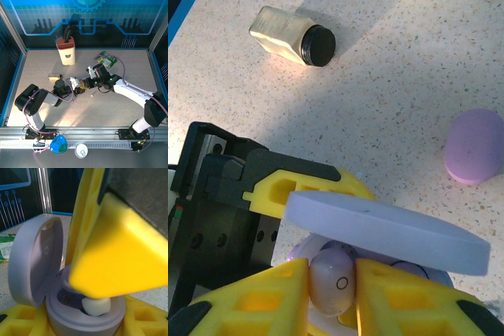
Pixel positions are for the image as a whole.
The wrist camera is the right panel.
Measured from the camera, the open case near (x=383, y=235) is 6.3 centimetres away.
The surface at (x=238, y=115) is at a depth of 36.6 centimetres.
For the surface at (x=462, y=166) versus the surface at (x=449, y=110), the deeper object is the surface at (x=449, y=110).
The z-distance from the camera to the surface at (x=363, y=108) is 28.9 centimetres.
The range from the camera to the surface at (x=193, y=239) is 11.2 centimetres.
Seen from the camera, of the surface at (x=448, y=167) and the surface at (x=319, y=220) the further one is the surface at (x=448, y=167).
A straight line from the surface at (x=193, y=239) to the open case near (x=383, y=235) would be 8.7 centimetres long.
